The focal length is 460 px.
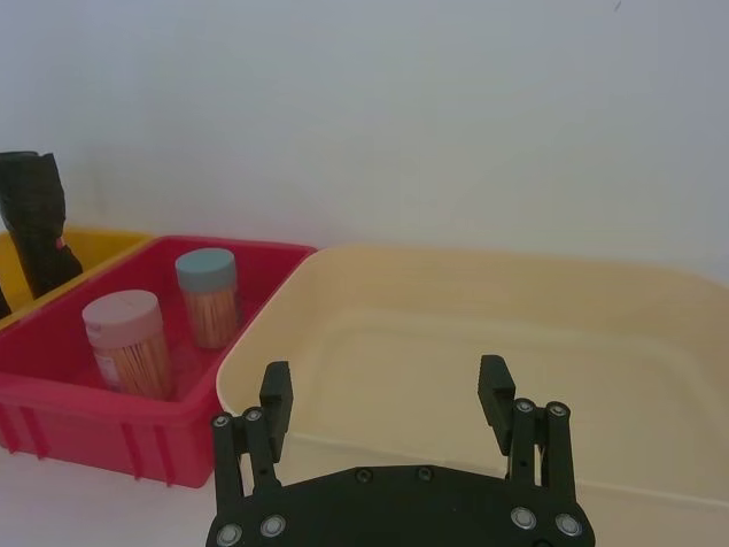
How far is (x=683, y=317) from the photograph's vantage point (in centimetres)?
39.5

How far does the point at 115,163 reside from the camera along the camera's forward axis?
18.98 inches

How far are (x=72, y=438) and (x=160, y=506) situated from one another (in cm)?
7.1

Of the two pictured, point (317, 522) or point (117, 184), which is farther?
point (117, 184)

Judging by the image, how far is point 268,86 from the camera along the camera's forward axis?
0.415 m

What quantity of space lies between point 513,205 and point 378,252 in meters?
0.133

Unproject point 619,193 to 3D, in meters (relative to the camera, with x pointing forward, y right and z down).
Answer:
(0.392, 0.222, -0.070)

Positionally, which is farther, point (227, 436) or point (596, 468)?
point (596, 468)

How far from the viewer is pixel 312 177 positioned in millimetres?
442

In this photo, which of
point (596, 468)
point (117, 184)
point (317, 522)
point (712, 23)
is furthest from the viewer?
point (117, 184)

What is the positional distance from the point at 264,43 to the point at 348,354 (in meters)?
0.288

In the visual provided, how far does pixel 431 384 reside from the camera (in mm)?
375

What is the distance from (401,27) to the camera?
37.2 centimetres

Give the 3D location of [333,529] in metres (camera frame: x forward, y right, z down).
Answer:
(0.099, -0.007, 0.056)

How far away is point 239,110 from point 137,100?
110mm

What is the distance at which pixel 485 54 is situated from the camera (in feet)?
1.206

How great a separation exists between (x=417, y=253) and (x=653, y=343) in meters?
0.231

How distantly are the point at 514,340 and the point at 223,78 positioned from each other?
0.368m

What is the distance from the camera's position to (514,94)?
1.233 feet

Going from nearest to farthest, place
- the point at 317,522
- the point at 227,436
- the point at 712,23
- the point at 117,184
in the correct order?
the point at 317,522 → the point at 227,436 → the point at 712,23 → the point at 117,184

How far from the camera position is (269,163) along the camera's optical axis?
17.55 inches

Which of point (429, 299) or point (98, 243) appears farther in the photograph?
point (98, 243)

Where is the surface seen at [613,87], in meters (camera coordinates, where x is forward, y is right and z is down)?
(0.360, 0.200, -0.149)
